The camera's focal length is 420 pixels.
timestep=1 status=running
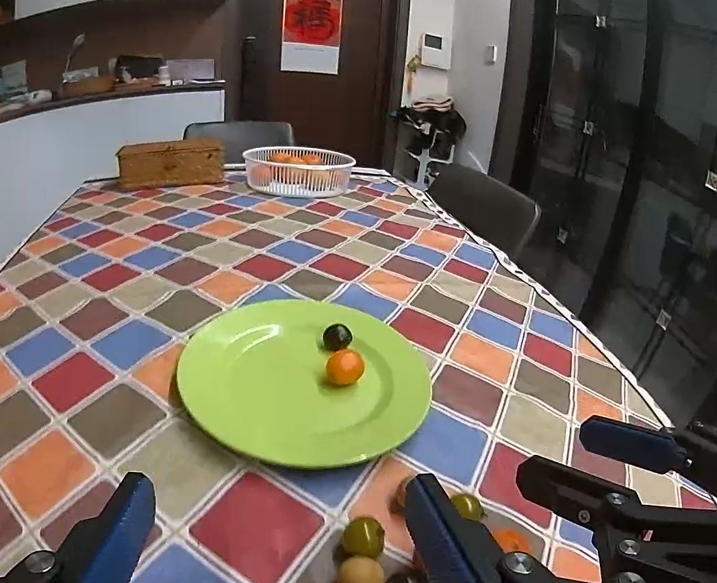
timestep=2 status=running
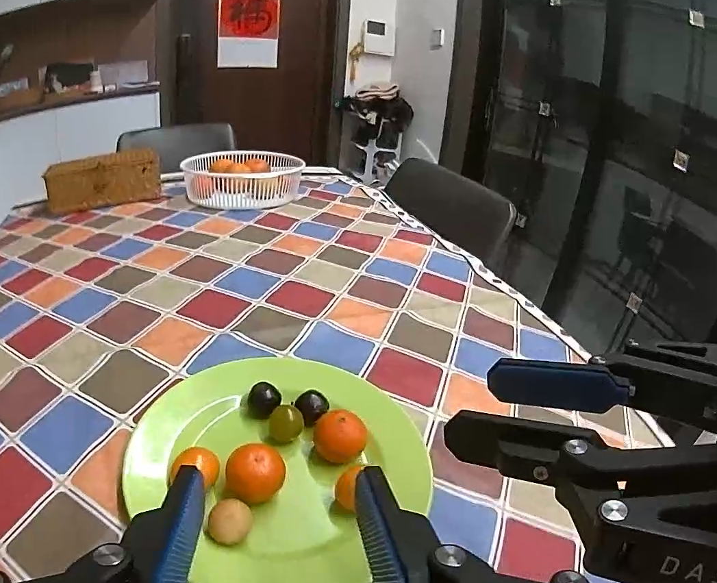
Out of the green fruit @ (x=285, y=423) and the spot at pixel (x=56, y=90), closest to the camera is the green fruit @ (x=285, y=423).
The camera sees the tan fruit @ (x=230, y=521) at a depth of 21.2 centimeters.
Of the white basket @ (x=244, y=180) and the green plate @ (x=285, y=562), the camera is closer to the green plate.
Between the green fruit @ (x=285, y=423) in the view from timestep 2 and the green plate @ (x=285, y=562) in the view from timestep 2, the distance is 10.6 centimeters.
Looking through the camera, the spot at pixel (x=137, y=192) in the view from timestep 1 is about 86.3 centimeters away.
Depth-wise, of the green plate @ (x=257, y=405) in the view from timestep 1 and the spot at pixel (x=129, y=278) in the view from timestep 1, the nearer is the green plate @ (x=257, y=405) in the view from timestep 1.
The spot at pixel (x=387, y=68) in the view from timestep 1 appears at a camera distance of 227.3 centimeters.
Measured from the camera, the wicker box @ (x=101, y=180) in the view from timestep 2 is 73.8 centimeters away.
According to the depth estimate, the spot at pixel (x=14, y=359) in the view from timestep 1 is 32.4 centimeters from the camera.
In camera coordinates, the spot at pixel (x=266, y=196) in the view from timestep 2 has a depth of 81.8 centimeters.
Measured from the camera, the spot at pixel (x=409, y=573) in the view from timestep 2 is 7.1 centimeters away.
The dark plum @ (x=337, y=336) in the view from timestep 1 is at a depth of 39.9 centimeters.
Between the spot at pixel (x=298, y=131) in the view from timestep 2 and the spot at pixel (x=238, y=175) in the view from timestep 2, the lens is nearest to the spot at pixel (x=238, y=175) in the view from timestep 2.
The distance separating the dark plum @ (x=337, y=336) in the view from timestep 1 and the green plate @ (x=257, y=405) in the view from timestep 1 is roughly 10.8 centimeters.
